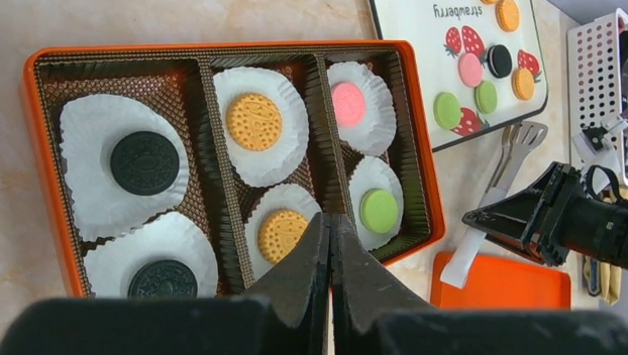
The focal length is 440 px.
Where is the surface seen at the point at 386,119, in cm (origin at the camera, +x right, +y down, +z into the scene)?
(7.5, -6.0, 44.8)

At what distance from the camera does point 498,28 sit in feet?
1.994

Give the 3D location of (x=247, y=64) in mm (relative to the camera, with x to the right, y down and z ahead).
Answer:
(-54, -93, 357)

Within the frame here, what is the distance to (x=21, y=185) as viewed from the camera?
280 millimetres

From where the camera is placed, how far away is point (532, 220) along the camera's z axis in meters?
0.445

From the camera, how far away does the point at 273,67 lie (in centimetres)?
37.5

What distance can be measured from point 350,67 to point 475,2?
0.919 feet

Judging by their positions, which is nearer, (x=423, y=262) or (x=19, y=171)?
(x=19, y=171)

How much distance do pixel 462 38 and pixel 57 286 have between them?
517 millimetres

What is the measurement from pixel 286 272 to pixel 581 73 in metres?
0.806

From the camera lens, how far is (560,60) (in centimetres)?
72.9

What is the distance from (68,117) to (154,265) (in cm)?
11.6

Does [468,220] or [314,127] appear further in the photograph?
[468,220]

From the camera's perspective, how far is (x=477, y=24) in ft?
1.900

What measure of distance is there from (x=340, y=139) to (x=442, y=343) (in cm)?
38.7

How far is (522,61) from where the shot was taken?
0.638 m

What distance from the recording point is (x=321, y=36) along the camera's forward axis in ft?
1.401

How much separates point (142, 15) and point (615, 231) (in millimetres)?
456

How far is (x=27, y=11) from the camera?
0.937 ft

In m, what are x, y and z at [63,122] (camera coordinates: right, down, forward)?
(-0.165, -0.036, 0.290)

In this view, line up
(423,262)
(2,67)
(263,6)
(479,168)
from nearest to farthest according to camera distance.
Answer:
(2,67)
(263,6)
(423,262)
(479,168)

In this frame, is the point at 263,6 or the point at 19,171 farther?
the point at 263,6

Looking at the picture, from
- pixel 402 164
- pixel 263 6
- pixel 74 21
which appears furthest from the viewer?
pixel 402 164
